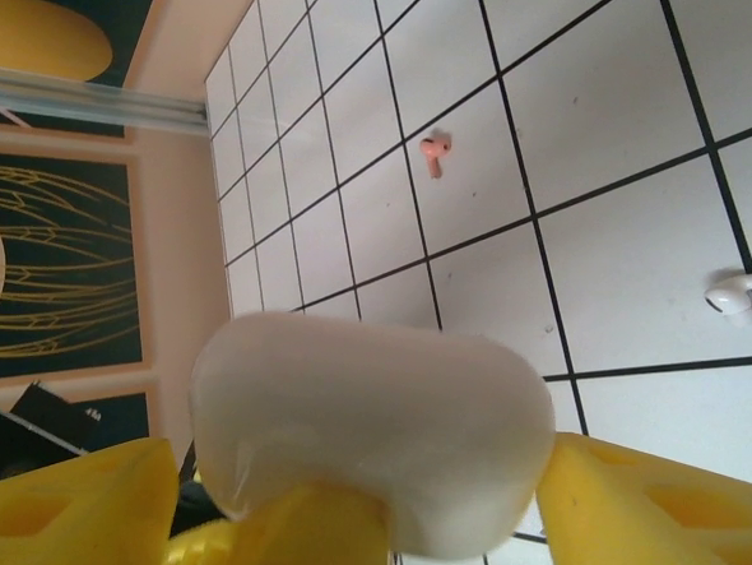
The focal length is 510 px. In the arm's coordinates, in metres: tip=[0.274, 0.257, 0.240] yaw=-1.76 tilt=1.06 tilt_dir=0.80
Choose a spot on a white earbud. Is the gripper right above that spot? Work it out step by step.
White earbud: pixel (730, 299)
Where the gripper would land: (354, 461)
Gap right in the image ~ -0.018 m (measured in the arm's xy plane; from this camera angle, the point appears right of the landing spot)
Gap up in the image ~ 0.024 m
Image right, in the arm's axes = (cos(yaw), sin(yaw)) = (cos(-1.76), sin(-1.76)) = (-0.188, -0.982)
Image up, in the arm's axes = (-sin(yaw), cos(yaw)) = (0.982, -0.188)
Move = gap right * image right + gap up * image up = -0.018 * (-0.188, -0.982) + 0.024 * (0.982, -0.188) = (0.027, 0.013) m
Goal = tip + move = (0.274, 0.257) + (0.027, 0.013) = (0.301, 0.270) m
Length of the move = sqrt(0.027**2 + 0.013**2) = 0.030 m
Lined up (within 0.02 m)? 0.030 >= 0.02, so no
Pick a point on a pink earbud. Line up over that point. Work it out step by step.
Pink earbud: pixel (436, 146)
Where the gripper would land: (354, 461)
Gap right in the image ~ -0.191 m (measured in the arm's xy plane; from this camera angle, the point appears right of the landing spot)
Gap up in the image ~ 0.137 m
Image right, in the arm's axes = (cos(yaw), sin(yaw)) = (cos(-1.76), sin(-1.76)) = (-0.188, -0.982)
Image up, in the arm's axes = (-sin(yaw), cos(yaw)) = (0.982, -0.188)
Move = gap right * image right + gap up * image up = -0.191 * (-0.188, -0.982) + 0.137 * (0.982, -0.188) = (0.170, 0.162) m
Goal = tip + move = (0.274, 0.257) + (0.170, 0.162) = (0.444, 0.419) m
Length of the move = sqrt(0.170**2 + 0.162**2) = 0.235 m
Lined up to begin with (within 0.02 m)? 0.235 >= 0.02, so no
